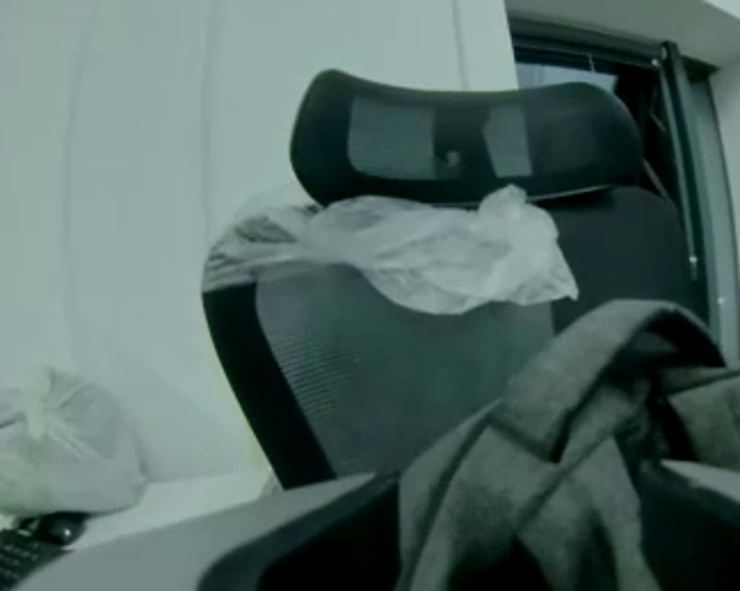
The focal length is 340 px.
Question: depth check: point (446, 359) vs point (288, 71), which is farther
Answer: point (288, 71)

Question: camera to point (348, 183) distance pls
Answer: 0.289 m

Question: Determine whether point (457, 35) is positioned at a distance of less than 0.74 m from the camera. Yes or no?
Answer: yes

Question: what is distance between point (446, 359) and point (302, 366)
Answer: 0.117 m

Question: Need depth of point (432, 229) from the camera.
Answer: 0.295 m

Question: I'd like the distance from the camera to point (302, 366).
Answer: 0.289 m

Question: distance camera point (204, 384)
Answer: 0.586 m

